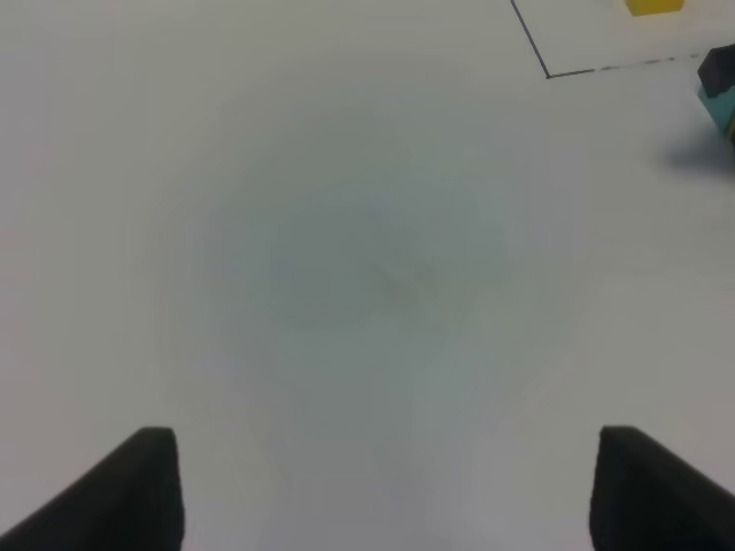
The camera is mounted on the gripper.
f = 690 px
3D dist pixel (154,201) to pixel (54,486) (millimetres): 185
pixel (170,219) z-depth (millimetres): 438
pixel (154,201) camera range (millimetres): 447
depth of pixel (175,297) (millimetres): 405
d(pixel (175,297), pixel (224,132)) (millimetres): 137
